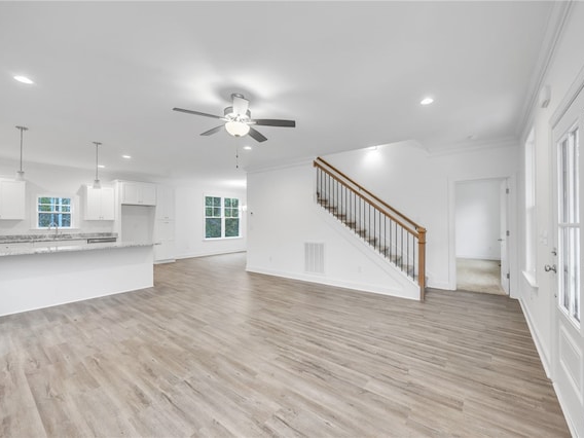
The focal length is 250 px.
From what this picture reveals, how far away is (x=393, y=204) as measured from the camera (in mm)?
5619

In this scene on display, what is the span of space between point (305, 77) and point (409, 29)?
3.28ft

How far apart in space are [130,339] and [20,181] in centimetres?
557

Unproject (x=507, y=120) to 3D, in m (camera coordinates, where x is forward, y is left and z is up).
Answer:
(3.57, -3.13, 1.42)

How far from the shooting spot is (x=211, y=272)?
6.89m

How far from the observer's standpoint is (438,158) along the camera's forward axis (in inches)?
198

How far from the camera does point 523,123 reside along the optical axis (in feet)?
11.6

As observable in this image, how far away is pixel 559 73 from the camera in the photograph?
185 centimetres

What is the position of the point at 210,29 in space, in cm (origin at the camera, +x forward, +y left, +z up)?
(193, 61, 142)

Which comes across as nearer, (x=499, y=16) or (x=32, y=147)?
(x=499, y=16)

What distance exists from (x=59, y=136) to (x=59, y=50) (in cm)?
292

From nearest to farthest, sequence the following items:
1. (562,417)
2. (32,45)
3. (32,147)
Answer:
(562,417) < (32,45) < (32,147)

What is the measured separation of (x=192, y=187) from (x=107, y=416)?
8889 mm

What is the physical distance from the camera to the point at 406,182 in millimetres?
5428

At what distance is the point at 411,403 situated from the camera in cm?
187

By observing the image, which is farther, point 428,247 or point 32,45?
point 428,247

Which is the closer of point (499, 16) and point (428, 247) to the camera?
point (499, 16)

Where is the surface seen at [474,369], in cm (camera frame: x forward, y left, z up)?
(227, -168, -138)

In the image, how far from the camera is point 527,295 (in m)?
3.30

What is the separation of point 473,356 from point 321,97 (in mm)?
3199

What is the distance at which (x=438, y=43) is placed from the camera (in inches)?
79.0

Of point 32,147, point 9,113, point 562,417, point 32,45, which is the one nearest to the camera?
point 562,417

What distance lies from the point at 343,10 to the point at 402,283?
4158mm
